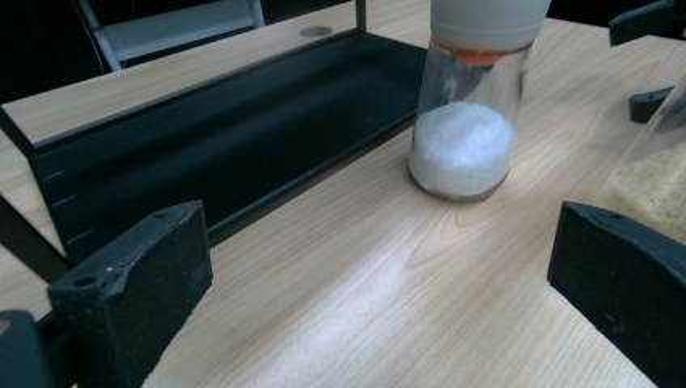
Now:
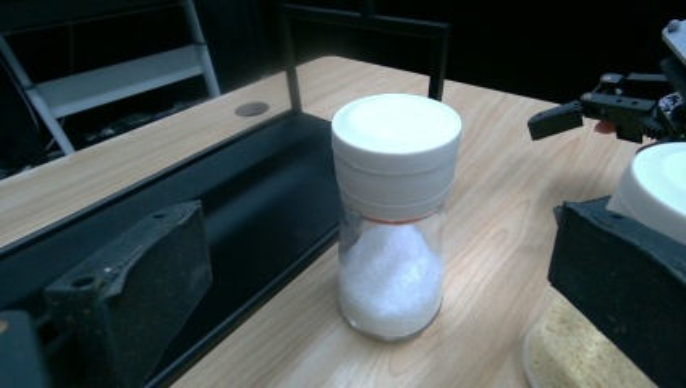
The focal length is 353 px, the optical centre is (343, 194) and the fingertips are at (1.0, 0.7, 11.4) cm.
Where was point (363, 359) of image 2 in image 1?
[431, 213]
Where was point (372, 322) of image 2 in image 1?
[444, 176]
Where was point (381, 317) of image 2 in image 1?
[453, 169]
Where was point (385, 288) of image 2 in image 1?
[460, 145]
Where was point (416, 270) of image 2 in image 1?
[490, 131]
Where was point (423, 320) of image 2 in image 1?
[492, 179]
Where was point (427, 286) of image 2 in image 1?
[500, 145]
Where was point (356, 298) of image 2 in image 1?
[431, 152]
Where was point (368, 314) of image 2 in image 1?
[441, 167]
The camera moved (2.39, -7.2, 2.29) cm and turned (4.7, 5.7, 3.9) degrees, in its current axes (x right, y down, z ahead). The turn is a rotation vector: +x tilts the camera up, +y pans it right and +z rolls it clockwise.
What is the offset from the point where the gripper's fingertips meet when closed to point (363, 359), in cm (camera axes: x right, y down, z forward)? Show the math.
In image 1: (431, 213)
Lens distortion: small
Without the rotation = (431, 213) rotated by (-4.7, -5.7, -3.9) degrees = (397, 237)
Disparity in y = 237 - 359 = -122 px
Pixels from centre = 237 - 194 = 43 px
Depth = (focal length × move down - pixels from centre × move ahead) / disparity = (353 × (-7.2) - 43 × 2.29) / (-122) = (-2541.6 - 98.47) / (-122) = -2640.07 / (-122) = 21.6 cm
Right of the camera = (x - centre x) × depth / focal length = (363 - 343) × 21.6 / 353 = 1.2 cm
Down from the camera = (y - centre y) × depth / focal length = (359 - 194) × 21.6 / 353 = 10.1 cm
From the fingertips = (right, down, depth) - fingertips = (1.2, 10.1, 21.6) - (1.0, 0.7, 11.4) = (0.2, 9.4, 10.2) cm
If I closed now, would that point be between the fingertips? no
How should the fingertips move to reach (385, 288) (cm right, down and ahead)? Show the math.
In image 1: (460, 145)
Lens distortion: small
Without the rotation = (460, 145) rotated by (-4.7, -5.7, -3.9) degrees = (419, 169)
Disparity in y = 169 - 288 = -119 px
Pixels from centre = 169 - 194 = -25 px
Depth = (focal length × move down - pixels from centre × move ahead) / disparity = (353 × (-7.2) - (-25) × 2.29) / (-119) = (-2541.6 - (-57.25)) / (-119) = -2484.35 / (-119) = 20.9 cm
Right of the camera = (x - centre x) × depth / focal length = (385 - 343) × 20.9 / 353 = 2.5 cm
Down from the camera = (y - centre y) × depth / focal length = (288 - 194) × 20.9 / 353 = 5.6 cm
From the fingertips = (right, down, depth) - fingertips = (2.5, 5.6, 20.9) - (1.0, 0.7, 11.4) = (1.5, 4.9, 9.5) cm
If I closed now, would that point be between the fingertips? no
